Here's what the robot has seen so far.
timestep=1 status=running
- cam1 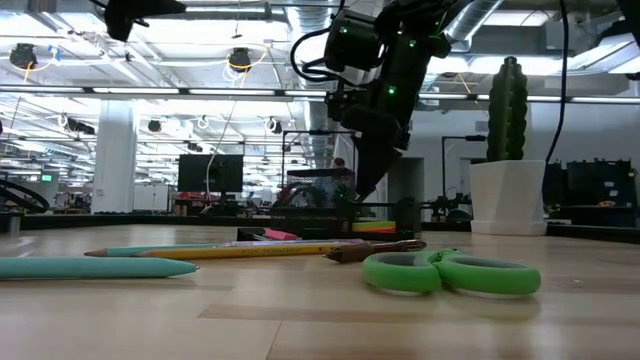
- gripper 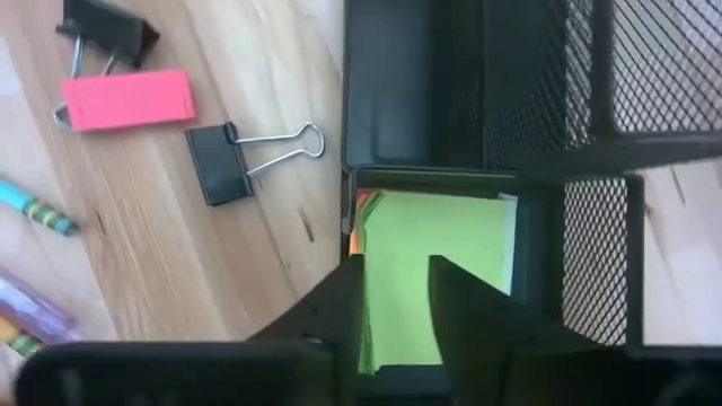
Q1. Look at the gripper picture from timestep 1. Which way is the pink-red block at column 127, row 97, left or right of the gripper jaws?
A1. left

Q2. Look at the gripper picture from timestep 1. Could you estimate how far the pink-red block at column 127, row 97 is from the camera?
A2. 15.3 centimeters

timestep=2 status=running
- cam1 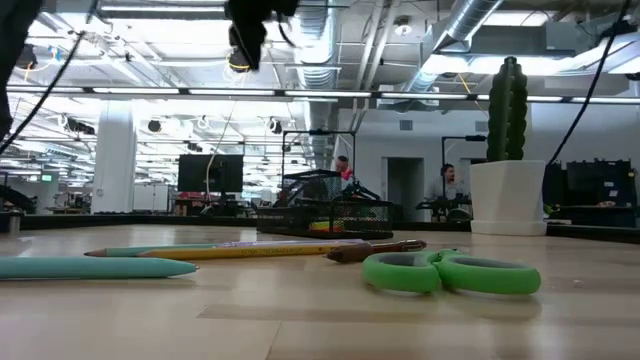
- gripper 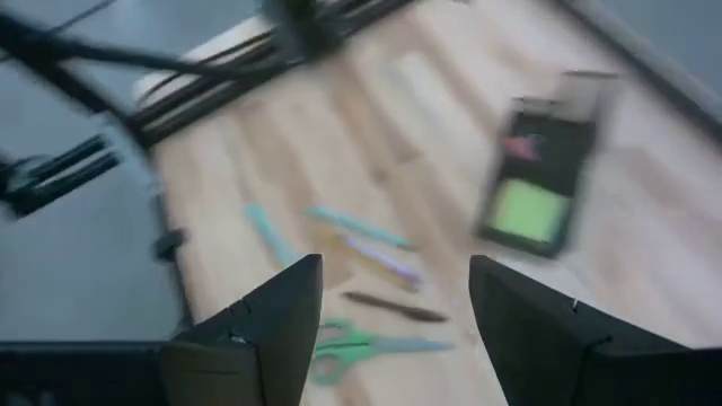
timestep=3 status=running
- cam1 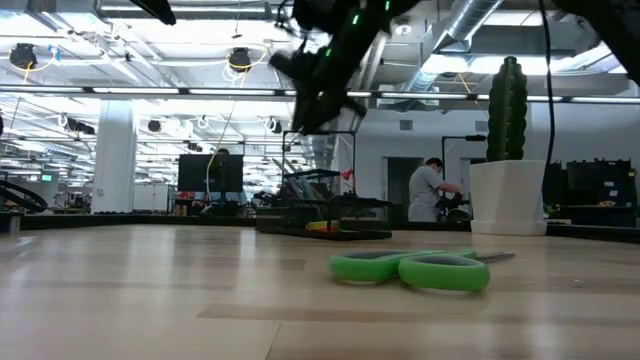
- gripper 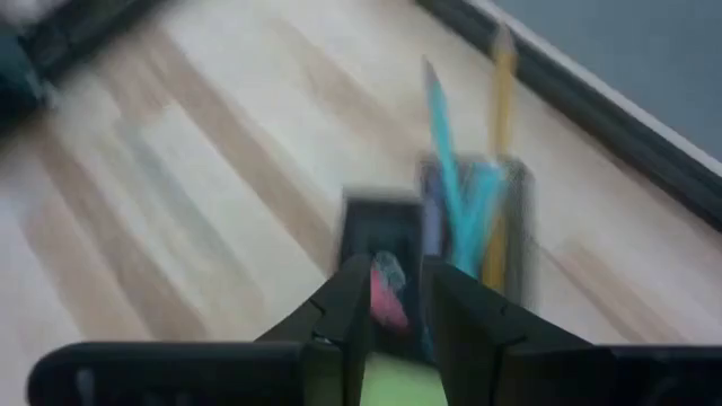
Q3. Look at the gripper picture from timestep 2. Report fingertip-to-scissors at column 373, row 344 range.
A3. 38.0 centimeters

